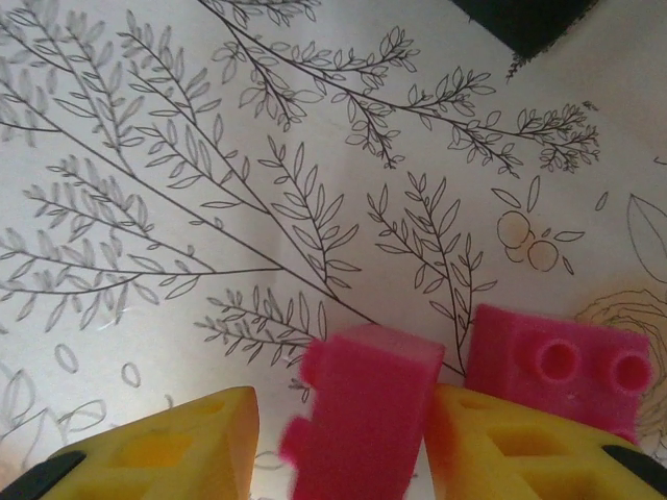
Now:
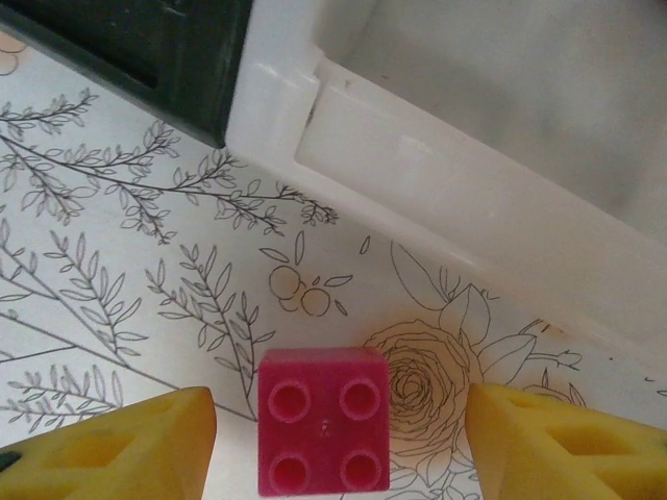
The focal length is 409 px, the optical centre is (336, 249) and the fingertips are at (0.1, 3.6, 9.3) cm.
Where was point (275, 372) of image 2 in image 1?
[546, 328]
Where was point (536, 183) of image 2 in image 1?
out of view
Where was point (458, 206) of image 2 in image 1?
out of view
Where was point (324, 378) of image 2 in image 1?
[591, 344]
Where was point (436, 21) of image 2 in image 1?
out of view
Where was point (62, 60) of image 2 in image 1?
out of view
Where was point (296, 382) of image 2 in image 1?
[567, 342]
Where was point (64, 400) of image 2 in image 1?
[264, 326]
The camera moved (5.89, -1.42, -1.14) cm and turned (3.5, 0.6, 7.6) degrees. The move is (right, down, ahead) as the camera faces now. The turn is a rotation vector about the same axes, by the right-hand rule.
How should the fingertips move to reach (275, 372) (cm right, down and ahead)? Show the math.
Match in image 1: (546, 328)
Lens distortion: small
Without the rotation = (546, 328) rotated by (-3.5, -0.6, -7.6) degrees = (553, 325)
Parallax in x = 553 - 275 = 278 px
Pixels from centre = 553 - 336 = 217 px
Depth = (focal length · move right - pixels from centre · move ahead) / parallax = (409 · 5.89 - 217 · (-1.14)) / 278 = (2409.01 - (-247.38)) / 278 = 2656.39 / 278 = 9.6 cm
Right of the camera = (x - centre x) · depth / focal length = (275 - 336) · 9.6 / 409 = -1.4 cm
Down from the camera = (y - centre y) · depth / focal length = (372 - 249) · 9.6 / 409 = 2.9 cm
From the fingertips = (right, down, depth) - fingertips = (-1.4, 2.9, 9.6) - (0.1, 3.6, 9.3) = (-1.5, -0.7, 0.3) cm
Between the fingers? maybe
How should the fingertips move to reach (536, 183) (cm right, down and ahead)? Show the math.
Match in image 1: out of view, so can't triangulate
Depth by eye ≈ 7.7 cm
Right of the camera = (x - centre x) · depth / focal length = (536 - 336) · 7.7 / 409 = 3.8 cm
Down from the camera = (y - centre y) · depth / focal length = (183 - 249) · 7.7 / 409 = -1.2 cm
From the fingertips = (right, down, depth) - fingertips = (3.8, -1.2, 7.7) - (0.1, 3.6, 9.3) = (3.7, -4.8, -1.6) cm
Between the fingers? no
